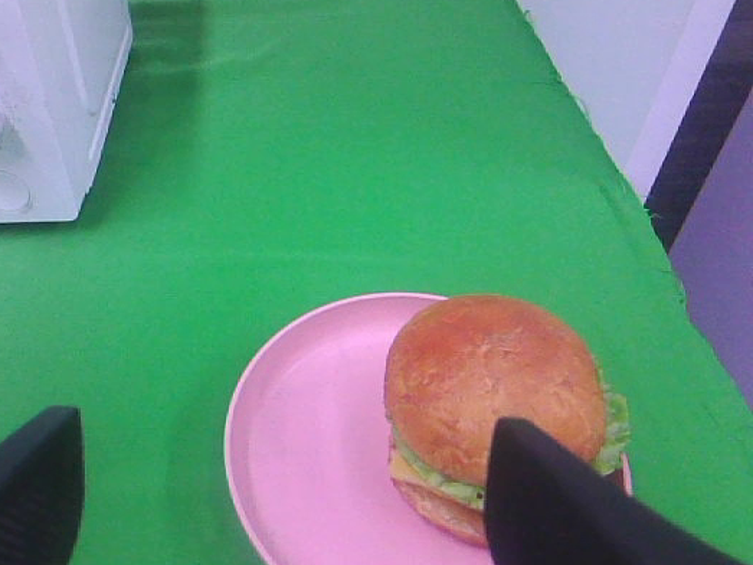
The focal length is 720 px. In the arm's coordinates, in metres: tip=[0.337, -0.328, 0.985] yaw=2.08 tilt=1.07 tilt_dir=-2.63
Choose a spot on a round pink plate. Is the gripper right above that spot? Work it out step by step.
Round pink plate: at (307, 490)
Going straight down, the gripper lands: below the picture
Error right in the picture ≈ 0.014 m
Error up in the picture ≈ 0.105 m
Picture right, in the arm's axes = (cos(yaw), sin(yaw)) = (cos(2.08), sin(2.08)) = (-0.487, 0.873)
Picture up, in the arm's axes = (-sin(yaw), cos(yaw)) = (-0.873, -0.487)
Move = error right · picture right + error up · picture up = 0.014 · (-0.487, 0.873) + 0.105 · (-0.873, -0.487) = (-0.098, -0.039) m
Goal = tip + move = (0.337, -0.328) + (-0.098, -0.039) = (0.239, -0.367) m
Distance to move = √((-0.098)² + (-0.039)²) = 0.105 m
Lined up (within 0.02 m)? 0.105 ≥ 0.02, so no
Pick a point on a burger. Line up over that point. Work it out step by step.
Burger: at (494, 395)
Going straight down, the gripper lands: below the picture
Error right in the picture ≈ 0.094 m
Error up in the picture ≈ 0.110 m
Picture right, in the arm's axes = (cos(yaw), sin(yaw)) = (cos(2.08), sin(2.08)) = (-0.487, 0.873)
Picture up, in the arm's axes = (-sin(yaw), cos(yaw)) = (-0.873, -0.487)
Move = error right · picture right + error up · picture up = 0.094 · (-0.487, 0.873) + 0.110 · (-0.873, -0.487) = (-0.142, 0.028) m
Goal = tip + move = (0.337, -0.328) + (-0.142, 0.028) = (0.195, -0.300) m
Distance to move = √((-0.142)² + 0.028²) = 0.145 m
Lined up already (within 0.02 m)? 0.145 ≥ 0.02, so no
